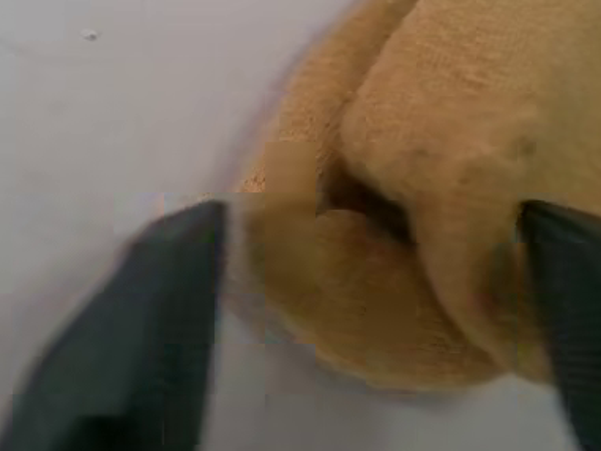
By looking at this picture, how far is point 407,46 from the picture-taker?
4.85 inches

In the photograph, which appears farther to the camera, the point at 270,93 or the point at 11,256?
the point at 270,93

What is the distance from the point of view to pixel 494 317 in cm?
10.2

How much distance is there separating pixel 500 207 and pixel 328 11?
60 mm

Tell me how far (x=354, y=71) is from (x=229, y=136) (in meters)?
0.028

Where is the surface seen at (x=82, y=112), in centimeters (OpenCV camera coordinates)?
(-3.7, -1.9, 10.5)

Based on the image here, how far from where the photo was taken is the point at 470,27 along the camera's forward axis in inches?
5.00

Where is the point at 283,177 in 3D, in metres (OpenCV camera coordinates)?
(-0.003, -0.008, 0.110)

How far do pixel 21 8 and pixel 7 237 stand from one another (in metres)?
0.042

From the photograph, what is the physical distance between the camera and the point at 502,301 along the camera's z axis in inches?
4.01

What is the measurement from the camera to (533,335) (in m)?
0.102

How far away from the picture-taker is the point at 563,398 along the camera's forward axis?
88 mm

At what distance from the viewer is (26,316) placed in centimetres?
9.2

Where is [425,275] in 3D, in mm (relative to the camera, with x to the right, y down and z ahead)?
(22, 9, 109)

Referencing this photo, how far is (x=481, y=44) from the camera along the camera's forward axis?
12.4 cm

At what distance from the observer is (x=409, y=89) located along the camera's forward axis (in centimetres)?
11.5

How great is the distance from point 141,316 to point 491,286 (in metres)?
0.056

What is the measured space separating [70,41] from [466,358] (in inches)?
3.47

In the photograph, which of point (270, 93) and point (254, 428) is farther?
point (270, 93)
